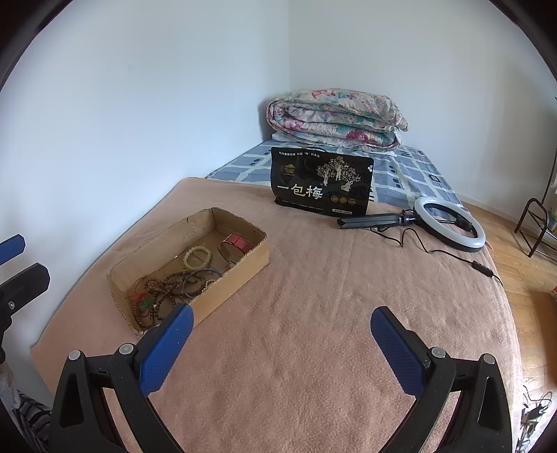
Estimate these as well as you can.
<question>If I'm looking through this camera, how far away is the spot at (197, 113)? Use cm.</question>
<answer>about 62.7 cm</answer>
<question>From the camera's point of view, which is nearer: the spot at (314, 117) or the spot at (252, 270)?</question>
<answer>the spot at (252, 270)</answer>
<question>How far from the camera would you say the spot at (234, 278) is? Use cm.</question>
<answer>about 31.5 cm</answer>
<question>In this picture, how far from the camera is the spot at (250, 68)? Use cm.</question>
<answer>about 80.5 cm</answer>
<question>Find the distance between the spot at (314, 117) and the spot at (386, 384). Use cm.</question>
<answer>about 113.1 cm</answer>
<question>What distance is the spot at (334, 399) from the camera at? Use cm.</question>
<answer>about 20.3 cm</answer>
